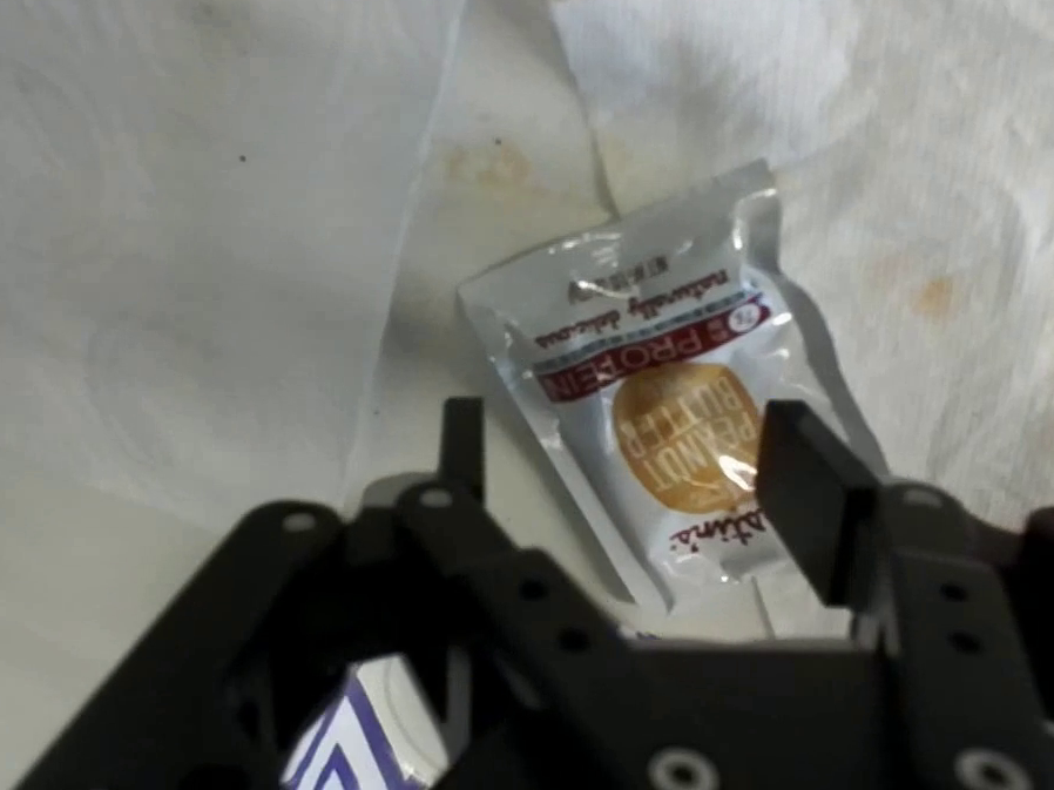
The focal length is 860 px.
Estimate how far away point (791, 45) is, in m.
0.16
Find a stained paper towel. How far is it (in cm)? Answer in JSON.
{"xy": [959, 83], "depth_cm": 15.7}
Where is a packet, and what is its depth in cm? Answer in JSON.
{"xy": [630, 318], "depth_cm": 19.5}
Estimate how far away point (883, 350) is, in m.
0.18
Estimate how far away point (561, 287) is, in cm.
19.5
